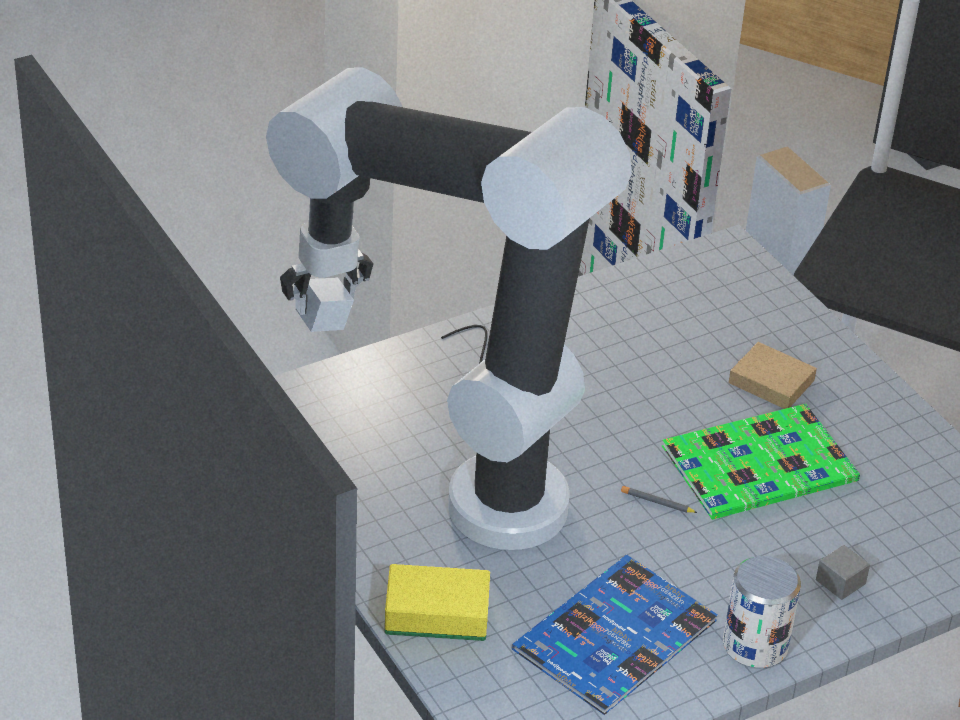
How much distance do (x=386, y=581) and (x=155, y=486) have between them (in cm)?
32.8

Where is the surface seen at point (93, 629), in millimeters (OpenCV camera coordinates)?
(-489, 341, 2872)

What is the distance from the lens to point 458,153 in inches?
94.40

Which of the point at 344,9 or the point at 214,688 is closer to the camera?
the point at 214,688

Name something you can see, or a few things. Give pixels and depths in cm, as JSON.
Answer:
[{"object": "pen", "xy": [657, 499], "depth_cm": 272.0}, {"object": "can", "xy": [761, 611], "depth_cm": 246.7}]

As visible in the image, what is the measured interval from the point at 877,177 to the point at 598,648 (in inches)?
71.00

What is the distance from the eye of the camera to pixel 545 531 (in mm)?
2649

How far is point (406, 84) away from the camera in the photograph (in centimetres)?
378.6

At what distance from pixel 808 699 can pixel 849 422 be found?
102.5cm

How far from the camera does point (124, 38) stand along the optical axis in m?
5.18

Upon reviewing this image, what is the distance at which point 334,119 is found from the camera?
2.50 m

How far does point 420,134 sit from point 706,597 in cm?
63.3

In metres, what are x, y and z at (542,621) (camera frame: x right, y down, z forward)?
(0.070, 0.294, 2.556)

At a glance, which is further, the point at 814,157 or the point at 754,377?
the point at 814,157

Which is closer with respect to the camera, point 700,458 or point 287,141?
point 287,141

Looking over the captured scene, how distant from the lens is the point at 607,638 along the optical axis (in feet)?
8.34

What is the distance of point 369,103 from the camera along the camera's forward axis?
2510 mm

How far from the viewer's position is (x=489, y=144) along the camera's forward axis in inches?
93.69
